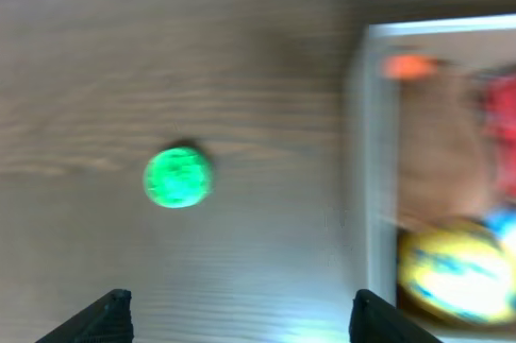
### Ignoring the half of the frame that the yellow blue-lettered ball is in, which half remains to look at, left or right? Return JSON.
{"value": "left"}

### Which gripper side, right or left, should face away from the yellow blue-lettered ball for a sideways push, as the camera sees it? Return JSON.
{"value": "left"}

